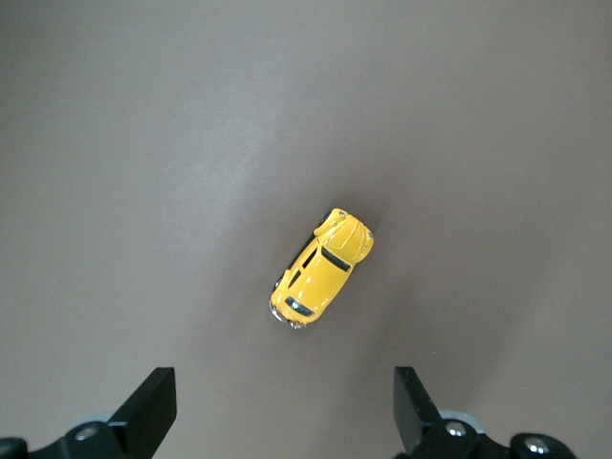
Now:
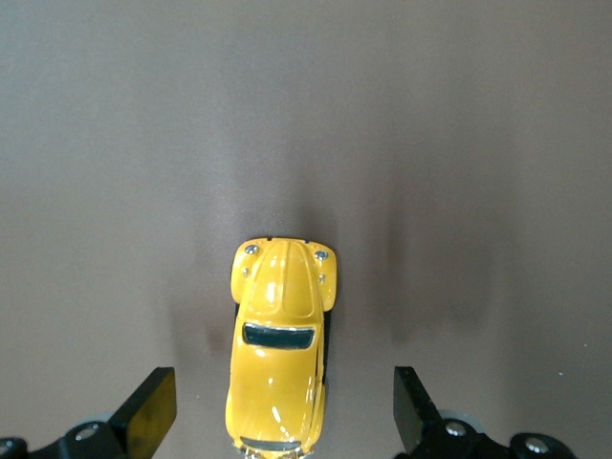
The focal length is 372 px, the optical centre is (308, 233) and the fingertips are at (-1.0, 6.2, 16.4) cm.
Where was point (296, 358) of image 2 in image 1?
[338, 273]
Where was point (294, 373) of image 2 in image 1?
[333, 280]
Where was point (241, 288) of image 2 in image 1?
[327, 229]
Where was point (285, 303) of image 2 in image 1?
[345, 247]
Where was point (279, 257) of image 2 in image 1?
[353, 226]
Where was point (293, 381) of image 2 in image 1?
[331, 283]
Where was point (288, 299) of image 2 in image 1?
[347, 247]
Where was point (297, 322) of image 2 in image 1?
[345, 259]
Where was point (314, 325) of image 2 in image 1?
[351, 264]
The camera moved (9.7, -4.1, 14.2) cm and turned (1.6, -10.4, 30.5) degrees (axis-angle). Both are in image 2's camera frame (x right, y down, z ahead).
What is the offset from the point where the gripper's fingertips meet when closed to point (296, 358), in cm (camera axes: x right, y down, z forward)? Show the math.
Match in image 1: (338, 273)
Lens distortion: small
With the camera's turn undone = (338, 273) rotated by (-1.6, 10.4, -30.5) degrees = (425, 245)
Disparity in x = 425 - 296 = 129 px
Pixels from centre = 425 - 308 = 117 px
Depth = (focal length * move right - pixels from centre * move ahead) / disparity = (372 * 9.7 - 117 * 14.2) / 129 = (3608.4 - 1661.4) / 129 = 1947 / 129 = 15.1 cm
Right of the camera = (x - centre x) * depth / focal length = (296 - 308) * 15.1 / 372 = -0.5 cm
Down from the camera = (y - centre y) * depth / focal length = (358 - 233) * 15.1 / 372 = 5.1 cm
From the fingertips = (right, down, depth) - fingertips = (-0.5, 5.1, 15.1) - (-1.0, 6.2, 16.4) = (0.5, -1.1, -1.3) cm
Between the fingers? maybe
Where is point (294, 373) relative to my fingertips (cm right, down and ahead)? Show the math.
Match in image 1: (333, 280)
Lens distortion: small
With the camera's turn undone = (333, 280) rotated by (-1.6, 10.4, -30.5) degrees = (424, 254)
Disparity in x = 424 - 294 = 130 px
Pixels from centre = 424 - 308 = 116 px
Depth = (focal length * move right - pixels from centre * move ahead) / disparity = (372 * 9.7 - 116 * 14.2) / 130 = (3608.4 - 1647.2) / 130 = 1961.2 / 130 = 15.1 cm
Right of the camera = (x - centre x) * depth / focal length = (294 - 308) * 15.1 / 372 = -0.6 cm
Down from the camera = (y - centre y) * depth / focal length = (373 - 233) * 15.1 / 372 = 5.7 cm
From the fingertips = (right, down, depth) - fingertips = (-0.6, 5.7, 15.1) - (-1.0, 6.2, 16.4) = (0.4, -0.5, -1.3) cm
Between the fingers? yes
